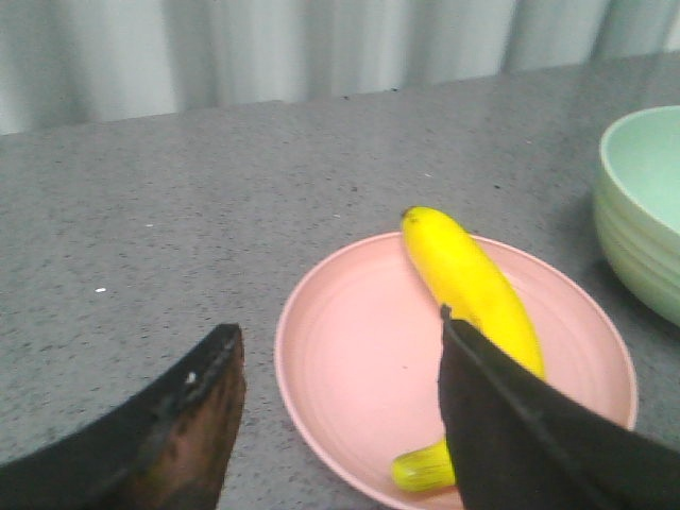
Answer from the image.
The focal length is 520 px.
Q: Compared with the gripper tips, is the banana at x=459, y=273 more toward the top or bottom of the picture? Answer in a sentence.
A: The banana at x=459, y=273 is nearer the top of the picture than the gripper tips.
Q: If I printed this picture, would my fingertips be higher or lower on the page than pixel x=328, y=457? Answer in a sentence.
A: In the picture, the fingertips appear higher than pixel x=328, y=457.
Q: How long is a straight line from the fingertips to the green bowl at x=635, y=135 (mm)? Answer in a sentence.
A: The Euclidean distance from the gripper fingertips to the green bowl at x=635, y=135 is 339 millimetres.
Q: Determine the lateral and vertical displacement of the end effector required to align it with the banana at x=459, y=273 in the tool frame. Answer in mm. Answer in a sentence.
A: To center the banana at x=459, y=273 on the tool axis, the gripper moves 76 millimetres right and 64 millimetres down.
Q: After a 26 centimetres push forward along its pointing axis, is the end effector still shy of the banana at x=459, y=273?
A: no
